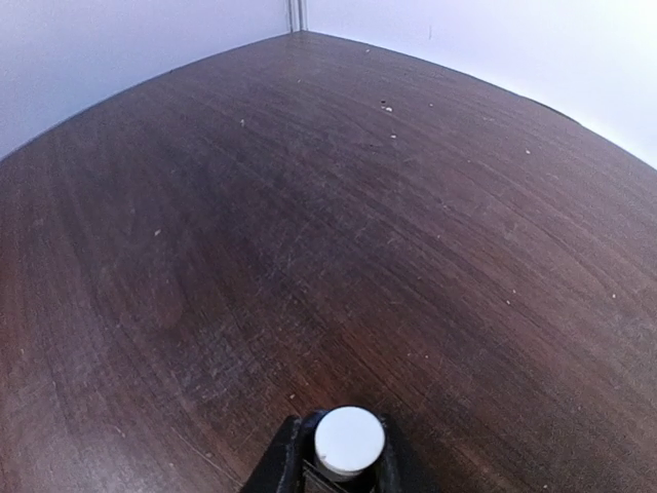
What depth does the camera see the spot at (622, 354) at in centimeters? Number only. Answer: 14
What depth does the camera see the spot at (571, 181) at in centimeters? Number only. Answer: 24
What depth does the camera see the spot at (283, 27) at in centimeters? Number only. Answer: 61
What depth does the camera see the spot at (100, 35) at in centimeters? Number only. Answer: 39
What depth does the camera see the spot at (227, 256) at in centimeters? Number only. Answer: 20
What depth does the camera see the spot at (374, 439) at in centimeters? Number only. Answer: 7
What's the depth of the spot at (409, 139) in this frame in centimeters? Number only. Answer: 28
